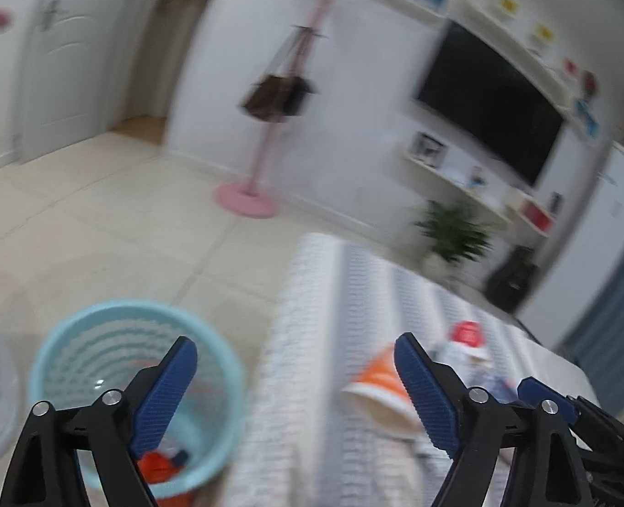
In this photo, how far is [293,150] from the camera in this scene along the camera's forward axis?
159.7 centimetres

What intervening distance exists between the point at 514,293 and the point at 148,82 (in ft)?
12.80

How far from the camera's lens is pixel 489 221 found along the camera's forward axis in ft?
5.47

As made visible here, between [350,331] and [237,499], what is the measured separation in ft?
0.88

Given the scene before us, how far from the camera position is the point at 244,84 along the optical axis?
4.622ft

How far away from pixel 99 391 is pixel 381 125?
5.514 ft

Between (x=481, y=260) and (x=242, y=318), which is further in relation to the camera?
(x=481, y=260)

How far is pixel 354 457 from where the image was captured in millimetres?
224

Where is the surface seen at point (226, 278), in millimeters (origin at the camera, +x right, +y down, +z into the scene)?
(-304, 89, 968)

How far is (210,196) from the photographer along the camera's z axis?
1442 millimetres

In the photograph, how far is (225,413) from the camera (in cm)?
27.9

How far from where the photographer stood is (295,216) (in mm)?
1635

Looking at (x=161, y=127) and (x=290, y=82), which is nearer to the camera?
(x=290, y=82)

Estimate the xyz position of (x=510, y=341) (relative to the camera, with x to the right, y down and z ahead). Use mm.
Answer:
(521, 221, 576)

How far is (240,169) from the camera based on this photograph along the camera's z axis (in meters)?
1.68

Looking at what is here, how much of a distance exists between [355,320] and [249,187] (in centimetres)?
125.6

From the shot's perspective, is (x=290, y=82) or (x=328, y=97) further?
(x=328, y=97)

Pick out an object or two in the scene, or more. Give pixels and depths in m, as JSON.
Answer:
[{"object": "blue basket", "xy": [67, 326], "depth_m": 0.256}]
